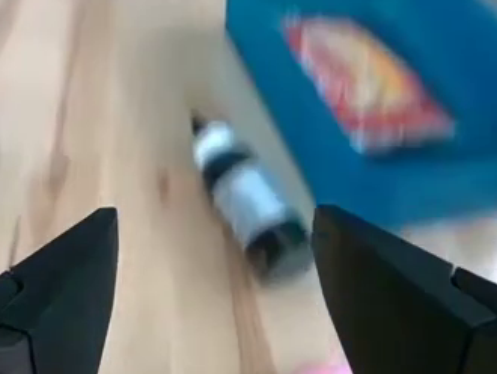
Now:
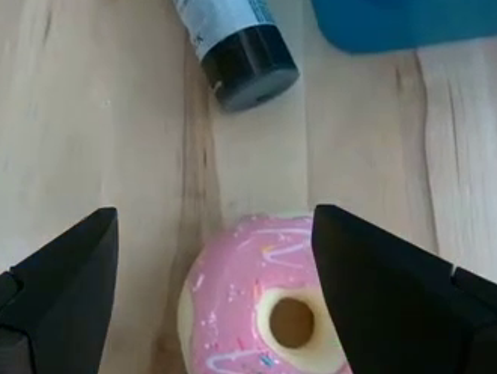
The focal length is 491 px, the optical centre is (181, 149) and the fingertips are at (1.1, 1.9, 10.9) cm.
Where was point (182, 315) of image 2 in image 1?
out of view
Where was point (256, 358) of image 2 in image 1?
out of view
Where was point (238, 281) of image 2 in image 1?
out of view
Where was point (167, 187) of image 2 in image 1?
[226, 350]
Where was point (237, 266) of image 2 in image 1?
out of view
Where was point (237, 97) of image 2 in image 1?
[276, 270]
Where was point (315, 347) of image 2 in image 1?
out of view
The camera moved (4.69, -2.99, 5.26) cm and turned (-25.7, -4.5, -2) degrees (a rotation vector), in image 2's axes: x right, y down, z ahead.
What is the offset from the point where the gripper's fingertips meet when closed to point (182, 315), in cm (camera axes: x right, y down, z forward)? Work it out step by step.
Match in image 1: out of view, so can't triangulate
Depth ≈ 17.5 cm
Right of the camera = (x − centre x) × depth / focal length = (182 − 181) × 17.5 / 491 = 0.0 cm
Down from the camera = (y − centre y) × depth / focal length = (315 − 149) × 17.5 / 491 = 5.9 cm
From the fingertips = (right, down, depth) − fingertips = (0.0, 5.9, 17.5) − (1.1, 1.9, 10.9) = (-1.1, 4.0, 6.6) cm
Between the fingers? no
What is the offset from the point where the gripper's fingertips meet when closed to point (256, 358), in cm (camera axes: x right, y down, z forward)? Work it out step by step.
Match in image 1: out of view, so can't triangulate
Depth ≈ 16.3 cm
Right of the camera = (x − centre x) × depth / focal length = (256 − 181) × 16.3 / 491 = 2.5 cm
Down from the camera = (y − centre y) × depth / focal length = (358 − 149) × 16.3 / 491 = 6.9 cm
From the fingertips = (right, down, depth) − fingertips = (2.5, 6.9, 16.3) − (1.1, 1.9, 10.9) = (1.4, 5.0, 5.4) cm
Between the fingers? no
